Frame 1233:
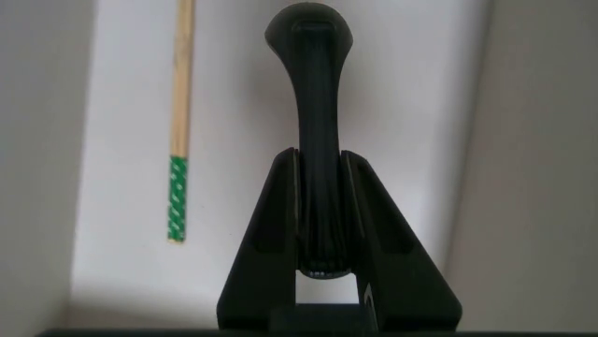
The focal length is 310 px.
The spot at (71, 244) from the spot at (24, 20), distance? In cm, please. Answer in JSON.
{"value_cm": 17.7}

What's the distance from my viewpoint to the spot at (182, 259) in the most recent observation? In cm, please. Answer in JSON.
{"value_cm": 26.6}

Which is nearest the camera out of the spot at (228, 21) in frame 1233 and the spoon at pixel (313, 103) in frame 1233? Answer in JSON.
{"value": "spoon at pixel (313, 103) in frame 1233"}

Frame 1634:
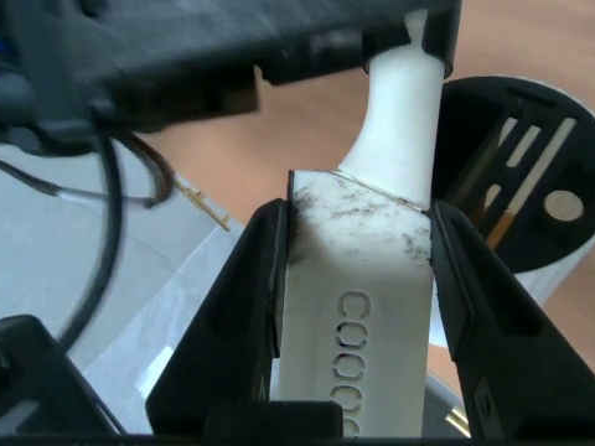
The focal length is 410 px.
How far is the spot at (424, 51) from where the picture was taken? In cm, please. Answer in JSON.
{"value_cm": 12.4}

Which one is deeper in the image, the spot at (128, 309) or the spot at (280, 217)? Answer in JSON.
{"value": "spot at (128, 309)"}

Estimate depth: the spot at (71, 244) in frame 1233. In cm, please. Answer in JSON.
{"value_cm": 26.4}

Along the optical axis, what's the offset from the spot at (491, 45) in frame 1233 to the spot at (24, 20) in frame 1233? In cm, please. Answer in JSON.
{"value_cm": -4.2}

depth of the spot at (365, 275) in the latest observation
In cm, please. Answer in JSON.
{"value_cm": 11.8}

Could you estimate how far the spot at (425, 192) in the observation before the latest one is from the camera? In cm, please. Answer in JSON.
{"value_cm": 27.0}

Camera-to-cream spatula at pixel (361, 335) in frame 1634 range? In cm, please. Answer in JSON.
{"value_cm": 11.9}

